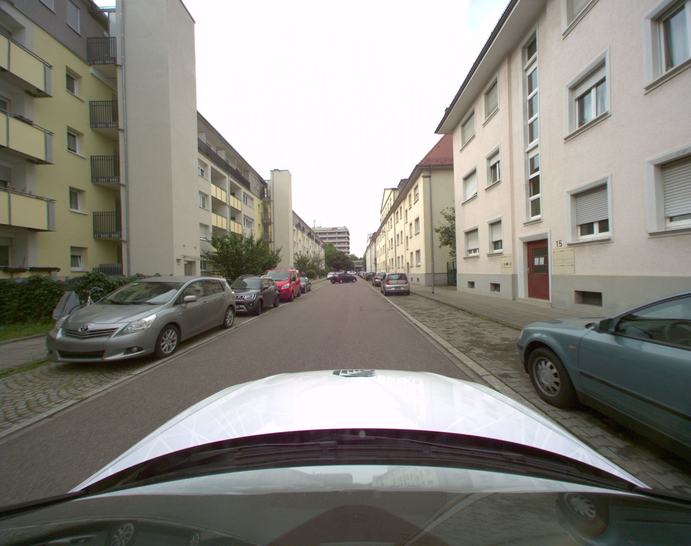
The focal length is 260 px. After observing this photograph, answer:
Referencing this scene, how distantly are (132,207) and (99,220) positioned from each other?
2093mm

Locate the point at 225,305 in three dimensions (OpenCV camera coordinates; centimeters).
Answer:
(-378, 100, 782)

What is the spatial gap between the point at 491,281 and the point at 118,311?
13.0 metres

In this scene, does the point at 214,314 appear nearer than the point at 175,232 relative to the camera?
Yes

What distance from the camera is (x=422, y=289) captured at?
19297 millimetres

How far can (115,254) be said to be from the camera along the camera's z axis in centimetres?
1421

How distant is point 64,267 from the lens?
1171 cm

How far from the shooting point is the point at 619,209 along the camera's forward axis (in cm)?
623

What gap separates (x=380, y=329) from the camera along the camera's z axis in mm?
6819

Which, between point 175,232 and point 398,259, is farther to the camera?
point 398,259

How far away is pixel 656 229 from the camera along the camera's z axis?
554cm

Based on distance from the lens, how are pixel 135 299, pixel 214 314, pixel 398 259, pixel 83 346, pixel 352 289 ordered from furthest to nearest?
pixel 398 259
pixel 352 289
pixel 214 314
pixel 135 299
pixel 83 346

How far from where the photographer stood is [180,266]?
532 inches

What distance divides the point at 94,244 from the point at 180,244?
4.11 metres

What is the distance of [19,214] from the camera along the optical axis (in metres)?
9.54

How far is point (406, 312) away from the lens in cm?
959

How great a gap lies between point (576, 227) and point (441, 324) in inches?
198

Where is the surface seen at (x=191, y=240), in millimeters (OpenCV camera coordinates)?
(-8941, -1694, 14521)

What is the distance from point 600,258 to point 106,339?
36.2 ft

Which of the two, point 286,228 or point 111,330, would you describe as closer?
point 111,330

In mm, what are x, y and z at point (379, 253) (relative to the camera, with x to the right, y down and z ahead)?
(6871, -4175, 61340)

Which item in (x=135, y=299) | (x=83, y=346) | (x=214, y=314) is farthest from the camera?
(x=214, y=314)

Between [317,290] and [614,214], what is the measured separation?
19.4 metres
